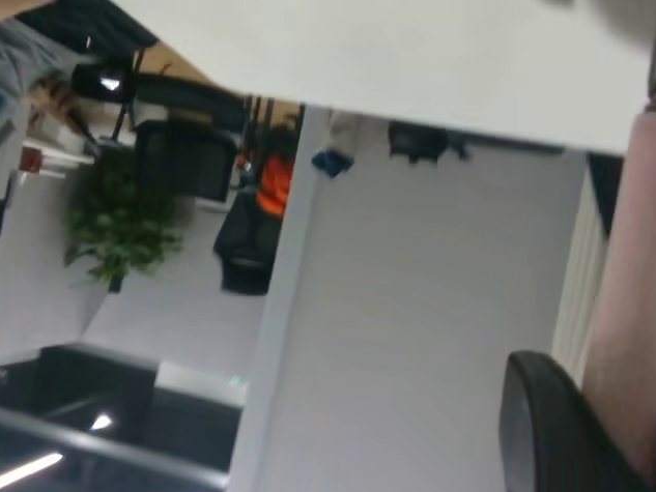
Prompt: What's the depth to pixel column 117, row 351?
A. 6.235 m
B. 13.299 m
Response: A.

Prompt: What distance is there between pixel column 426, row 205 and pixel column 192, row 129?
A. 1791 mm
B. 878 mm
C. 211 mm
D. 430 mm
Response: A.

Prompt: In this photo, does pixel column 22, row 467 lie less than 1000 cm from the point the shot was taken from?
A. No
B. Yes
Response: B.

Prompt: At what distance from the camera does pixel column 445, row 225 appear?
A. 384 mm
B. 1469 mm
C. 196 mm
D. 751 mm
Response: B.

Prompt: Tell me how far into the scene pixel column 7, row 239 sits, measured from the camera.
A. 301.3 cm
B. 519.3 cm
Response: B.

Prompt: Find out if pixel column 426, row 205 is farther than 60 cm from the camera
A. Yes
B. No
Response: A.

